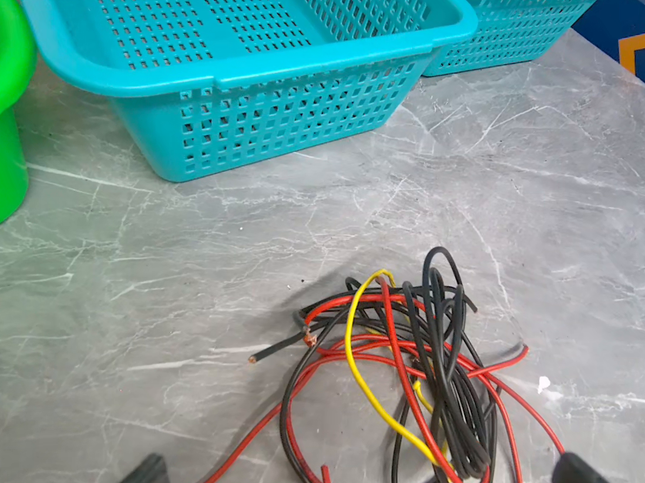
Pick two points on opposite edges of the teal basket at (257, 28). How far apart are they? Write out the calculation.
Physical size ≈ 21.7 cm
Opposite edges: (39, 44), (452, 44)
Size in pixels = 452 − 39 = 413 px
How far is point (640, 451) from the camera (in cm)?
25.3
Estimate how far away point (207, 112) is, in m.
0.220
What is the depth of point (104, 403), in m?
0.197
